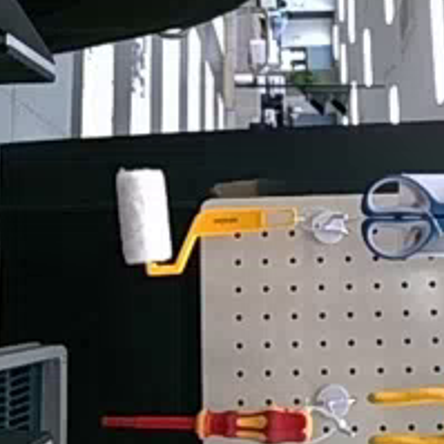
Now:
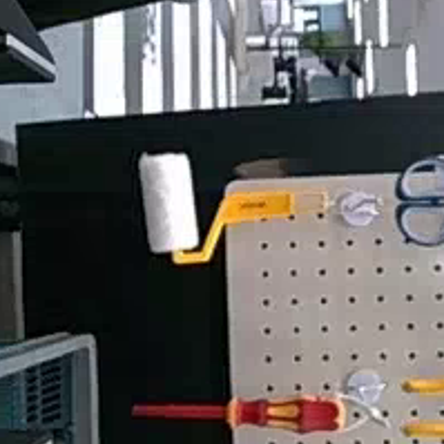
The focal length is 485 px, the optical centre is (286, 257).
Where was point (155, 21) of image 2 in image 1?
[144, 56]
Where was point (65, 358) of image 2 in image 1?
[36, 365]
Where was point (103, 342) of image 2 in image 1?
[74, 353]
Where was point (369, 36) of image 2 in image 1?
[354, 77]
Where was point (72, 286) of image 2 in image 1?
[48, 302]
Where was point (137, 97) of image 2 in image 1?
[125, 128]
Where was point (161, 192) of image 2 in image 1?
[136, 205]
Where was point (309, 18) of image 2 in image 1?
[296, 59]
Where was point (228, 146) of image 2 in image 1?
[206, 165]
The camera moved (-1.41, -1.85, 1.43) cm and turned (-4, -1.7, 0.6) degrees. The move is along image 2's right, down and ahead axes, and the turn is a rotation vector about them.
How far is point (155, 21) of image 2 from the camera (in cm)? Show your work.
In image 1: (144, 56)
Lens distortion: small
Corrected for the turn = (144, 56) rotated by (4, 1.7, -0.6) degrees = (153, 18)
Disparity in y = 18 - 21 = -3 px, too small to triangulate
Estimated depth ≈ 234.9 cm
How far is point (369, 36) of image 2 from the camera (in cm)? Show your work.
In image 1: (354, 77)
Lens distortion: small
Corrected for the turn = (354, 77) rotated by (4, 1.7, -0.6) degrees = (369, 36)
Disparity in x = 369 - 369 = 0 px, too small to triangulate
Estimated depth ≈ 362.2 cm
